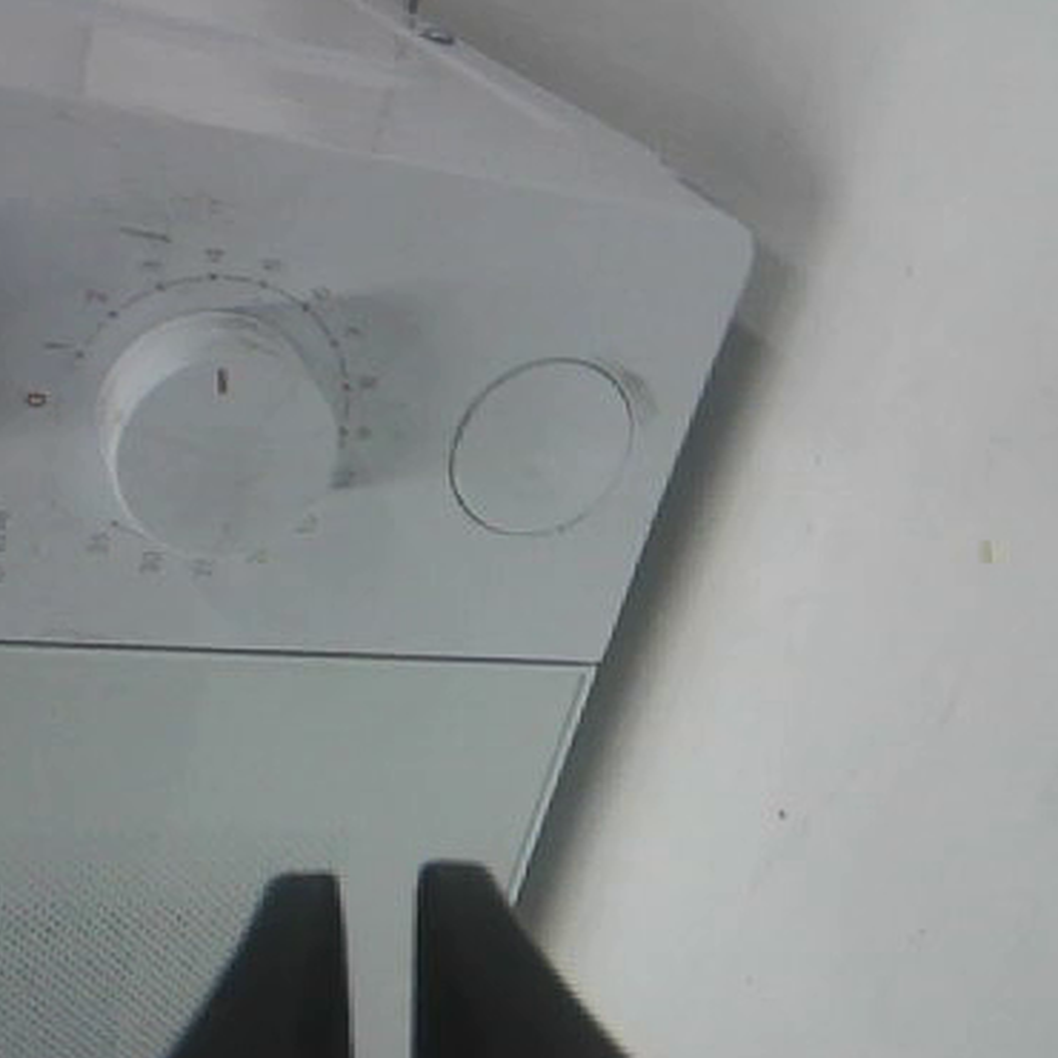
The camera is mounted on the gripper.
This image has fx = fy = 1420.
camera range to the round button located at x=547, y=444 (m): 0.26
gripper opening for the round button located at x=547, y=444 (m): 0.04
